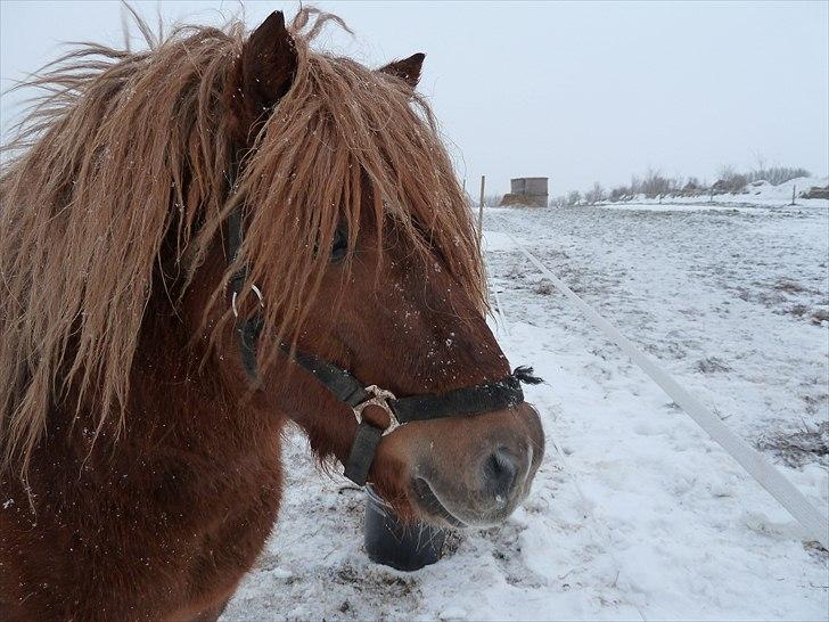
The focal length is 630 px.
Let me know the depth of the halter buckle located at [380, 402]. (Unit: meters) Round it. ~0.60 m
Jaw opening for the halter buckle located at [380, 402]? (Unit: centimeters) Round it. ~4 cm
